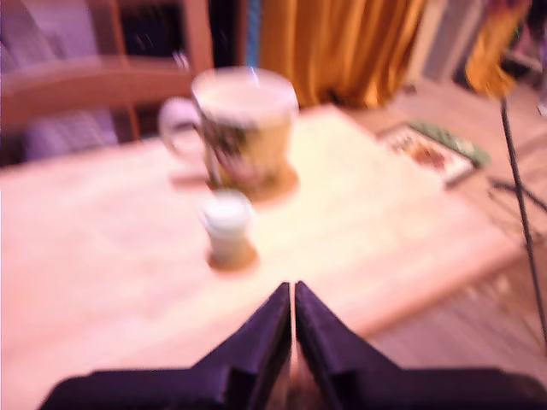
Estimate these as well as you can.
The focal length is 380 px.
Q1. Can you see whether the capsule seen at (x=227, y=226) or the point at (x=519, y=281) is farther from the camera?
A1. The point at (x=519, y=281).

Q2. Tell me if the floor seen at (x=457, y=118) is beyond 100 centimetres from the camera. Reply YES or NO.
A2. YES.

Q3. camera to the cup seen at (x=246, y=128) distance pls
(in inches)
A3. 11.3 inches.

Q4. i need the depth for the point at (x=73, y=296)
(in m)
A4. 0.246 metres.

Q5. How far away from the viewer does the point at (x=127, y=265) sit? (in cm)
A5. 26.9 centimetres.

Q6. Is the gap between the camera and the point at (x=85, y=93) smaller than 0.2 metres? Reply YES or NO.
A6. NO.

